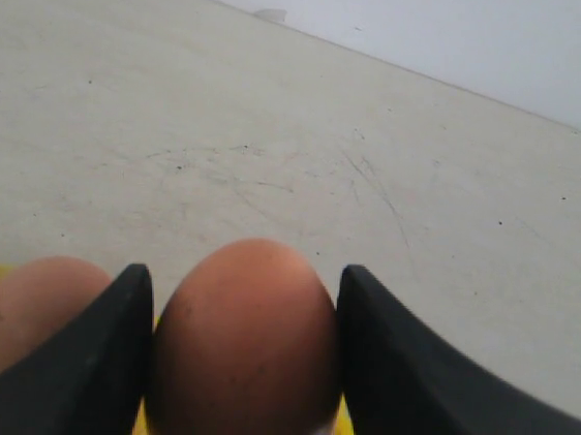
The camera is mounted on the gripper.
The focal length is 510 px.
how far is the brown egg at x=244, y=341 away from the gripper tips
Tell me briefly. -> 0.024m in a straight line.
